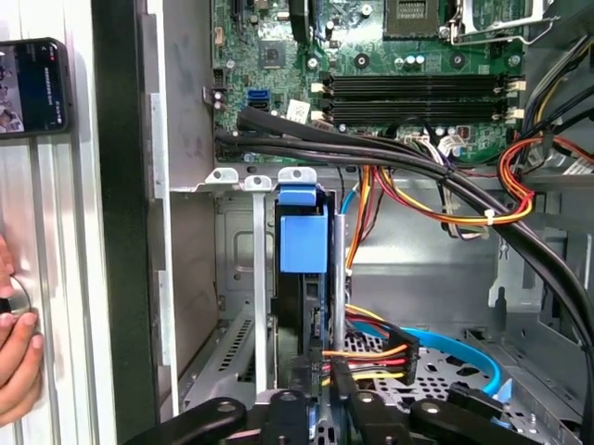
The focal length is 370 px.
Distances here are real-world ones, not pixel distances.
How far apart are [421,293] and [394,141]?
150 mm

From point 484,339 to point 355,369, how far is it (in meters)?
0.199

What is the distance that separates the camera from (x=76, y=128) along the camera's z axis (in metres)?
0.326

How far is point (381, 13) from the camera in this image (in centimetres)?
28.6

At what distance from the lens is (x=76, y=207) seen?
335 millimetres

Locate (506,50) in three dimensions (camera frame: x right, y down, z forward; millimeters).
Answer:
(163, -137, 282)

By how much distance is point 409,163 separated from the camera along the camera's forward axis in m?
0.237

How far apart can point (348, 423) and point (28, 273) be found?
0.363 meters

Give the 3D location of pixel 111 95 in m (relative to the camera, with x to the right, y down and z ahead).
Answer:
(-0.076, -0.054, 0.149)

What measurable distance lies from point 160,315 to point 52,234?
0.805 ft

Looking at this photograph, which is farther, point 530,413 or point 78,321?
point 78,321

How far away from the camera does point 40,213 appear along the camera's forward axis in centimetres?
33.8

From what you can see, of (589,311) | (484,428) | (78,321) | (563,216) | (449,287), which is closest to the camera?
(484,428)

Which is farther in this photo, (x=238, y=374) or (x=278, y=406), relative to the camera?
(x=238, y=374)

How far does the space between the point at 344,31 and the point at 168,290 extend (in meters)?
0.242

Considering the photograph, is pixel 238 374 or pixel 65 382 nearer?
pixel 238 374

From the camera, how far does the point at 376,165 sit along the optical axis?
0.784 feet

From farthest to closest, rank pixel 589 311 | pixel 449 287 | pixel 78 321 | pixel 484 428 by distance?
pixel 78 321 → pixel 449 287 → pixel 589 311 → pixel 484 428

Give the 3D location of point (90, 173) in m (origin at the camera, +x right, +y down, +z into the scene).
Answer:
(-0.188, -0.048, 0.331)

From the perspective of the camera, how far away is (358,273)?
327mm

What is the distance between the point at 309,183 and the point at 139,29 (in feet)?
0.308

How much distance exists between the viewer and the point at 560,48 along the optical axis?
288 mm

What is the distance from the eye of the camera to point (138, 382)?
0.161m
